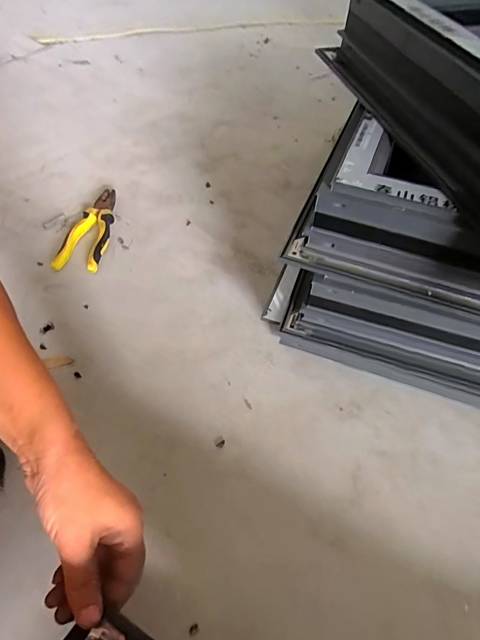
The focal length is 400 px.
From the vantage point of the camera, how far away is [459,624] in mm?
354

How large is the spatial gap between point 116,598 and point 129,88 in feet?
3.406

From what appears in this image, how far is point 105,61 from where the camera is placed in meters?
1.032

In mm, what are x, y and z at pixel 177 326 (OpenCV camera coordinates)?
(-87, 9, 552)

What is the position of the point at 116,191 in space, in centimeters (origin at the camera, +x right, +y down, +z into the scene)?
(-22.5, -23.3, 72.3)

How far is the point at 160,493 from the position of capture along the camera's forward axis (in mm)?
413

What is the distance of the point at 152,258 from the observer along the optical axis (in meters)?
0.635

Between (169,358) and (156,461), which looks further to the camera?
(169,358)

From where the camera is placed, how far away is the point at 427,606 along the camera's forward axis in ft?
1.189

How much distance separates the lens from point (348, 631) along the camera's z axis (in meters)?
0.352

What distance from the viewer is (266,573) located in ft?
1.247

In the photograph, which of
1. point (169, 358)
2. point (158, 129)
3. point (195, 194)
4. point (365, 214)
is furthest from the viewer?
point (158, 129)

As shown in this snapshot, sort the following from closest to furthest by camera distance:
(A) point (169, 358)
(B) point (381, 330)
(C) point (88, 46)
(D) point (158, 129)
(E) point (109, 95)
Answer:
1. (B) point (381, 330)
2. (A) point (169, 358)
3. (D) point (158, 129)
4. (E) point (109, 95)
5. (C) point (88, 46)

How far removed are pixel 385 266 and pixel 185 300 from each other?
0.297m

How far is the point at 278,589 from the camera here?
37.3 cm

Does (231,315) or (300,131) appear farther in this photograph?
(300,131)

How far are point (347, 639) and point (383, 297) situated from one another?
308 millimetres

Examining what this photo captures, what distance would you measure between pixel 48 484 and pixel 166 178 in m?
0.610

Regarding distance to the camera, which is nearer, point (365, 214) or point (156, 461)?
point (365, 214)

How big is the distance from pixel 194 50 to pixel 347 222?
1.031 meters

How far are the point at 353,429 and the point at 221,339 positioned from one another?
0.663 ft

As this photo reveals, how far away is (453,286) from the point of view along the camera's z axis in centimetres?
37.0

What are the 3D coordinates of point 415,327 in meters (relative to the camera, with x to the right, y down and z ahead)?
(0.176, 0.007, 0.400)
